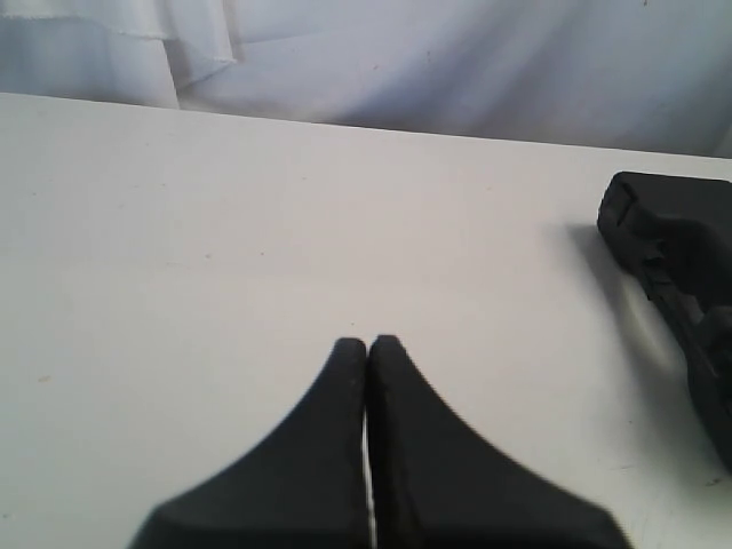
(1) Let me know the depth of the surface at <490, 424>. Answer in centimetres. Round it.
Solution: roughly 33 centimetres
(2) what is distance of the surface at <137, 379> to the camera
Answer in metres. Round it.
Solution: roughly 0.34 metres
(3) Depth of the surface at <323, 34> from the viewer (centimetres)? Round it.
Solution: roughly 80 centimetres
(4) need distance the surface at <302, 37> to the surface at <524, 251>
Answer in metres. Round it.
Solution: roughly 0.50 metres
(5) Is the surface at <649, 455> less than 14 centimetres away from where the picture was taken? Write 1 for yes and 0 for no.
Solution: 0
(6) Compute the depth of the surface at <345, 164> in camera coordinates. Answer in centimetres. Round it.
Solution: roughly 60 centimetres
